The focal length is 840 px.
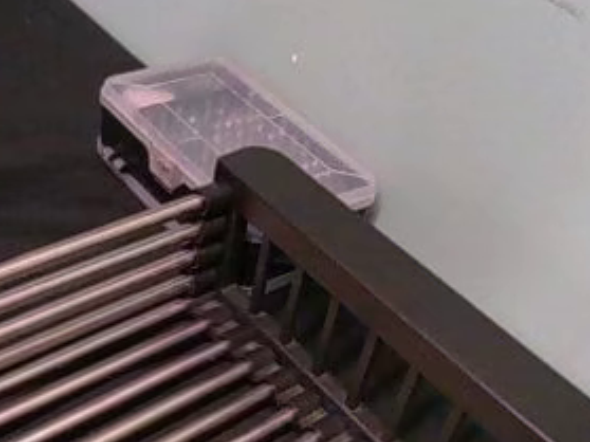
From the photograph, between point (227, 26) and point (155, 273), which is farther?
point (227, 26)

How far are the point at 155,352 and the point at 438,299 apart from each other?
0.138m

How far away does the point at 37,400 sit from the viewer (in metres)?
0.348

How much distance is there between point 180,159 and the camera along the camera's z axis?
45.1cm

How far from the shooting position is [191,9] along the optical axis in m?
0.583

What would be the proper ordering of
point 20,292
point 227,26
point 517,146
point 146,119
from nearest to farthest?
1. point 20,292
2. point 517,146
3. point 146,119
4. point 227,26

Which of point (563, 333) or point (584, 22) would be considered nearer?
point (584, 22)

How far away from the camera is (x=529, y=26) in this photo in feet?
1.220

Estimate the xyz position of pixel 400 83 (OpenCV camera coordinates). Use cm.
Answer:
(5.5, -7.1, 44.3)

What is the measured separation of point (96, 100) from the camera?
1.919 feet

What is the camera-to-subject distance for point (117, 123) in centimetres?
49.3

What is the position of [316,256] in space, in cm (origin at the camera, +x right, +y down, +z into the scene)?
(0.9, 1.5, 34.4)

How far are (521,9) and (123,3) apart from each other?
1.218 ft

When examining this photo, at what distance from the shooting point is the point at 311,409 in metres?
0.369

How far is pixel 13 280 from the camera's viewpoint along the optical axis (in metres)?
0.322

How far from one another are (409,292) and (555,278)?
102 millimetres

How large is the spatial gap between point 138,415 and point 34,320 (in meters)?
0.059

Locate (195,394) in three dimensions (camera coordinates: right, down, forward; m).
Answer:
(-0.044, 0.077, 0.365)

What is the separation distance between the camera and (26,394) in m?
0.359

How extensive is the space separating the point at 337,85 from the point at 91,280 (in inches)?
7.73

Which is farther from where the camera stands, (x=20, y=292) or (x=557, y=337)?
(x=557, y=337)

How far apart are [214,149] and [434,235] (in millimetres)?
128

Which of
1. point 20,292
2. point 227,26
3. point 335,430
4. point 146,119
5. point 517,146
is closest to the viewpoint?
point 20,292
